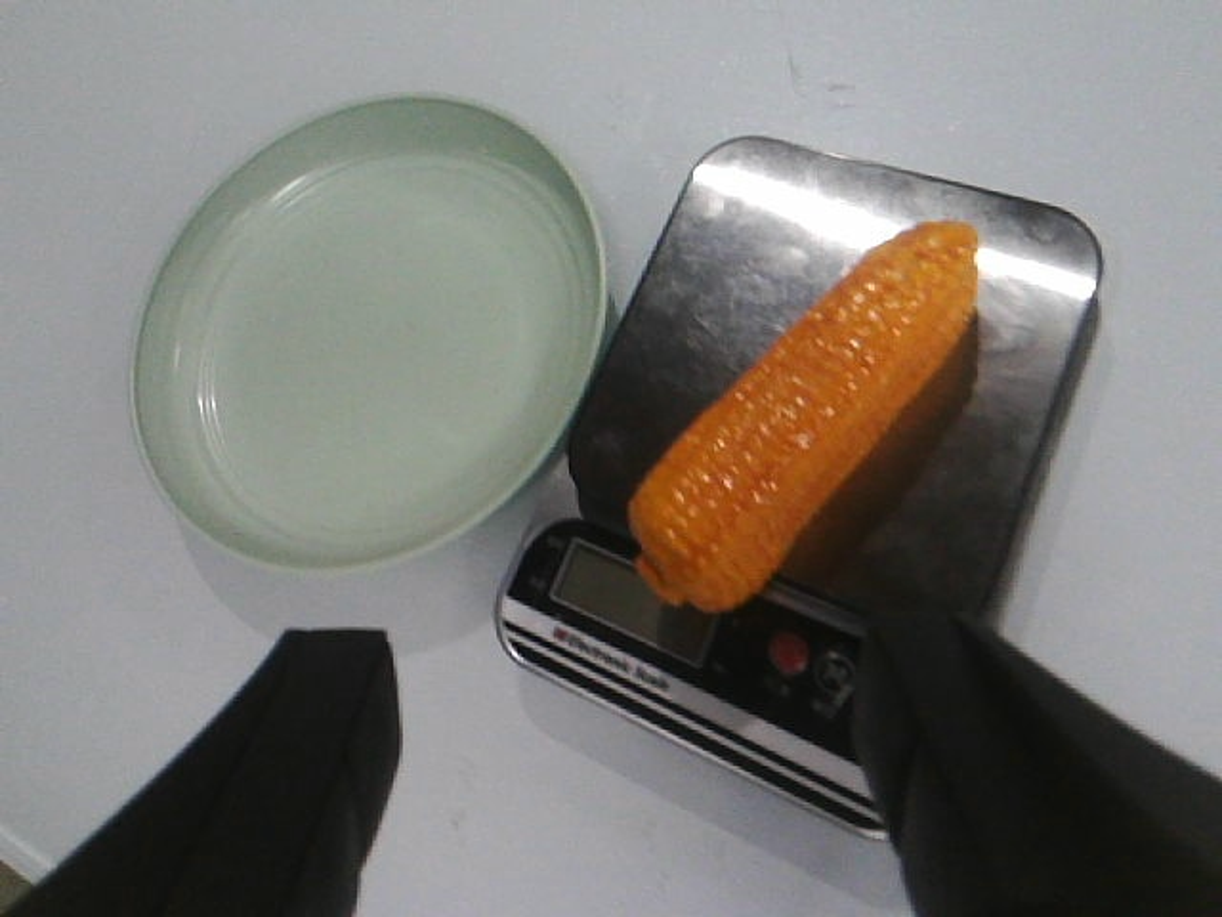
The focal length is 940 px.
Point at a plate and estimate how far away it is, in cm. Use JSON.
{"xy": [371, 329], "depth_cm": 38.1}
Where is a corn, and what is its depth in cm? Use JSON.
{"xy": [718, 514], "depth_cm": 25.0}
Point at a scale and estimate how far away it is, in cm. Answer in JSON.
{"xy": [749, 686], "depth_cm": 28.6}
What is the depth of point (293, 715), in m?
0.094
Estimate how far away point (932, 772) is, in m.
0.094
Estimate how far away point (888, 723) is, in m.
0.106
